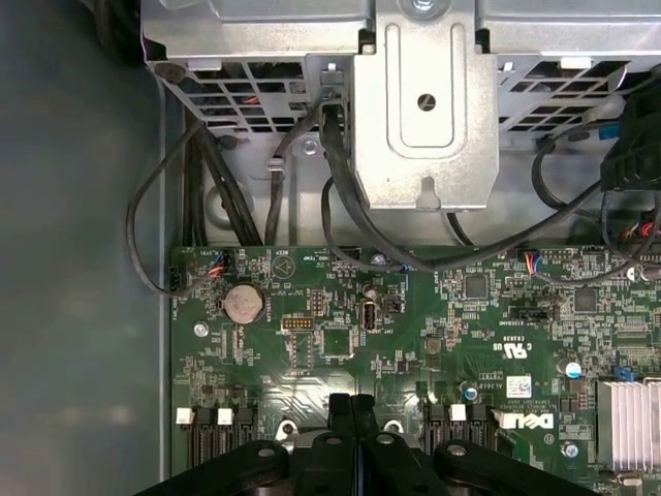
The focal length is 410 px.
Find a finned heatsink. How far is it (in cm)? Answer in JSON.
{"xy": [631, 425], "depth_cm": 20.4}
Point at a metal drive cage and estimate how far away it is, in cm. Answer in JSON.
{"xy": [423, 102], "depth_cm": 13.8}
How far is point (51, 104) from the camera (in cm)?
12.8
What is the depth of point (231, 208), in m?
0.23
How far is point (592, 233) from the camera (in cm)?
22.9
